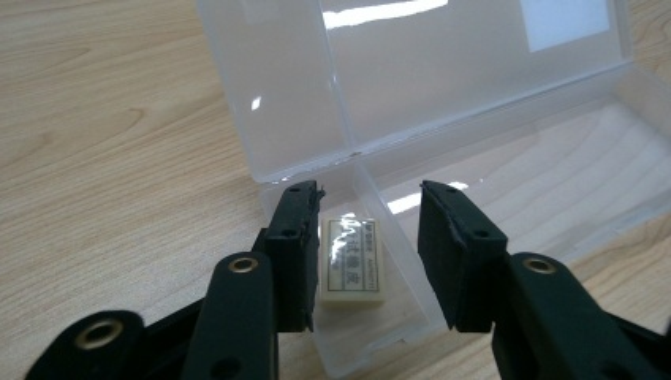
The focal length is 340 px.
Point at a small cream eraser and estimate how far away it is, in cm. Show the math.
Location: (353, 269)
Edge pixels: (352, 219), (352, 304)
Span in the image = 304 - 219 = 85 px
True span ~ 3.4 cm
Depth = focal length * true span / span in the image = 340 * 3.4 / 85 = 13.6 cm
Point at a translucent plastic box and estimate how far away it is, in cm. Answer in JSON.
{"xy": [483, 95], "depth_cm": 16.1}
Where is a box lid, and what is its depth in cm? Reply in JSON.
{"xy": [353, 75], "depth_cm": 13.7}
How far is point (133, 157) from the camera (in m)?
0.159
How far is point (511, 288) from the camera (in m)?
0.067
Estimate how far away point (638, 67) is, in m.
0.215
